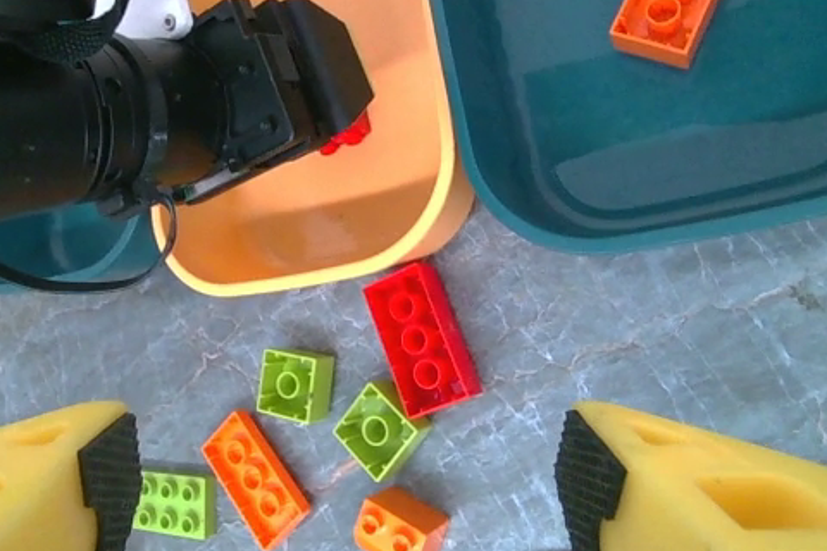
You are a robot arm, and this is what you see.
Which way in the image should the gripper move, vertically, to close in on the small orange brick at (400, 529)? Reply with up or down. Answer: Down.
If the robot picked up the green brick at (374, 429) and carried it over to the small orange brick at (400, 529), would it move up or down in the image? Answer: Down.
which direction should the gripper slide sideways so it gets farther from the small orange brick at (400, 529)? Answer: Left.
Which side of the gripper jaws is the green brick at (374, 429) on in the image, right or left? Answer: Right.
